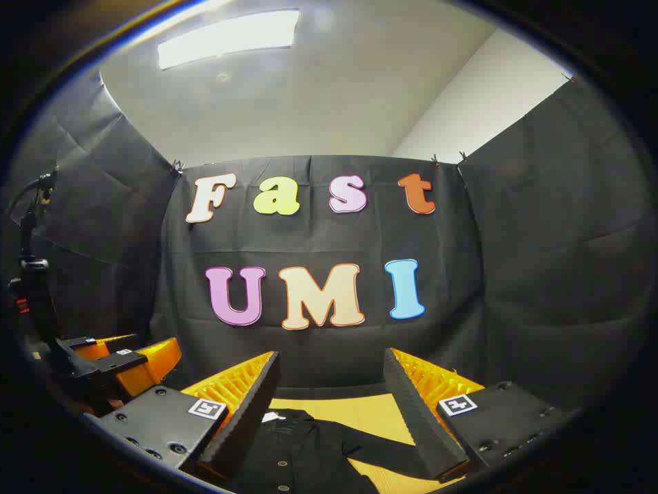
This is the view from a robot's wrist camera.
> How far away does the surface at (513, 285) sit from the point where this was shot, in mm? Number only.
787
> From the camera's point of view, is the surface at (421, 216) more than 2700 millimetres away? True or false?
False.
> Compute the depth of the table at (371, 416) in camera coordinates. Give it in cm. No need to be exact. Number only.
53
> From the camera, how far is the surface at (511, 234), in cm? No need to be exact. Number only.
85
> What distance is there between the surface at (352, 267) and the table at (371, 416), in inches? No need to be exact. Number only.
27
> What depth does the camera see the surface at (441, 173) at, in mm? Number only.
1209
